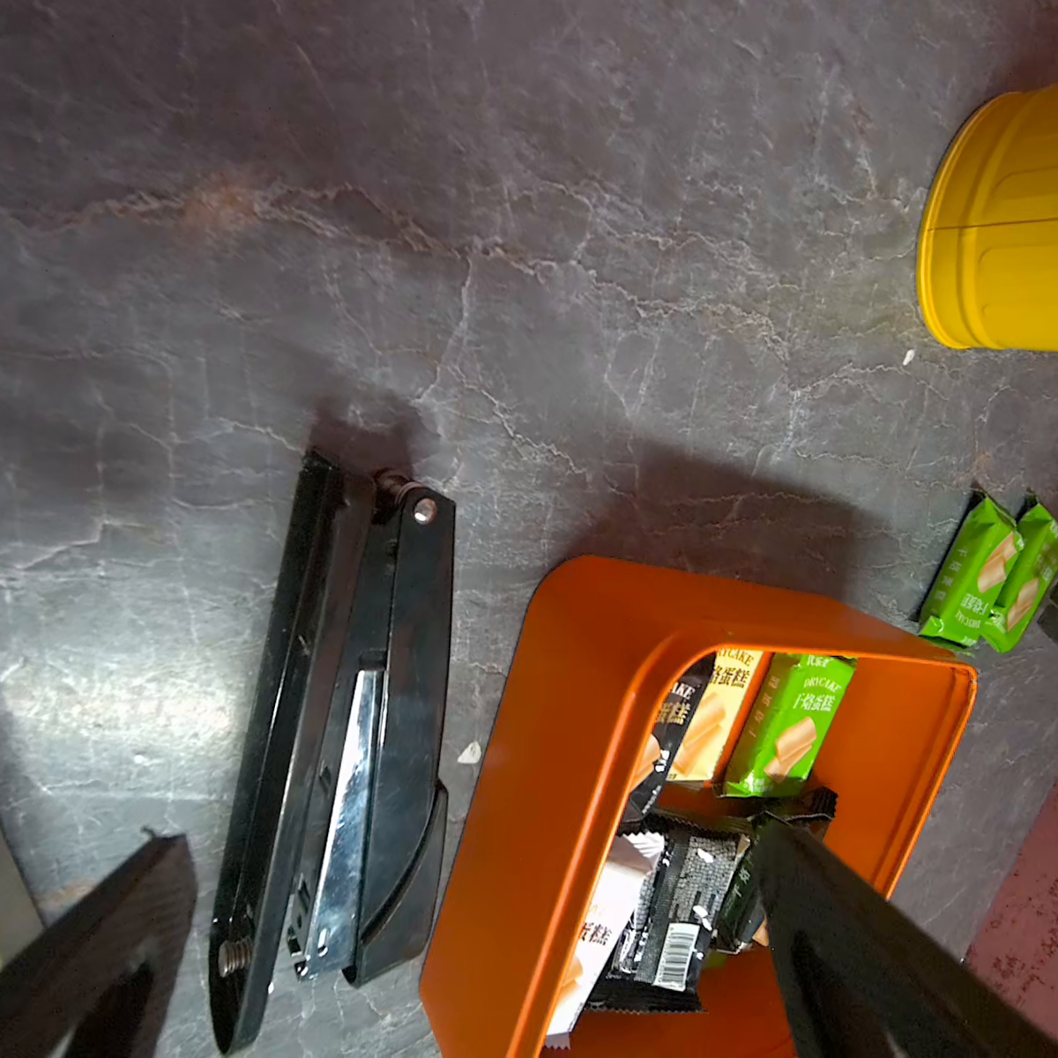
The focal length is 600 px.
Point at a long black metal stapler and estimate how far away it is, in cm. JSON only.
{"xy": [339, 817], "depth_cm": 16.1}
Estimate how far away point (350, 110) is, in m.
0.14
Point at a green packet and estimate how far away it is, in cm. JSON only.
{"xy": [1044, 553], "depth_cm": 33.7}
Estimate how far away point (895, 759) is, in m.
0.26
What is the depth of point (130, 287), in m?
0.13
